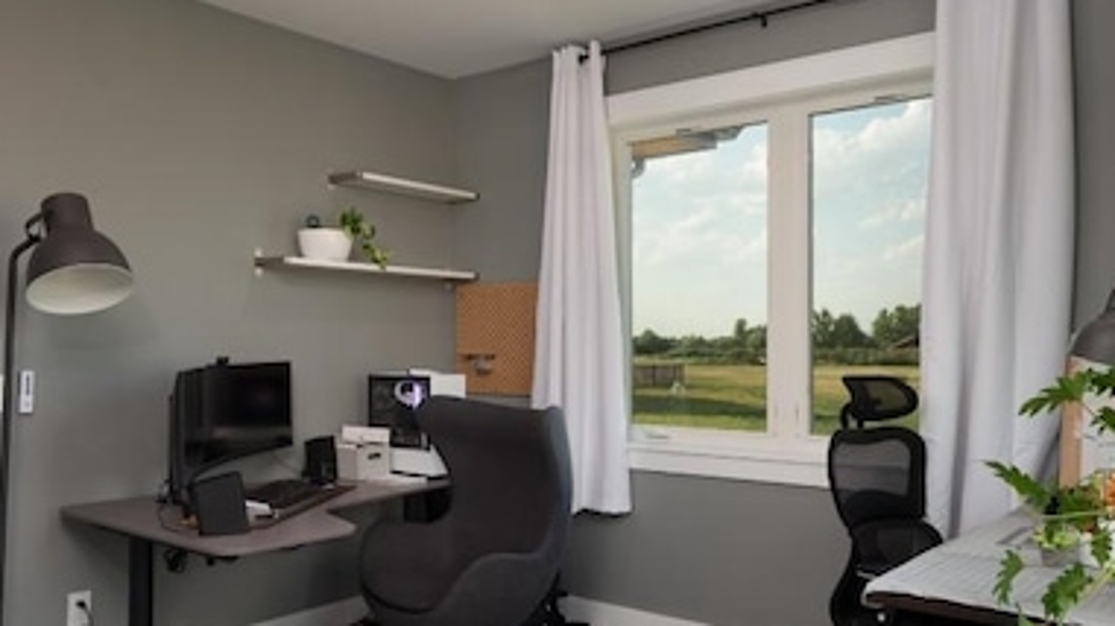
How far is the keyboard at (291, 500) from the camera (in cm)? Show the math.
Opposite edges: (248, 513), (347, 487)
Physical size ≈ 36.7 cm
Apparent size = sqrt((347 - 248)^2 + (513 - 487)^2) = 102 px
Focal length ≈ 940 px
Depth = focal length * physical size / apparent size = 940 * 36.7 / 102 = 338.2 cm
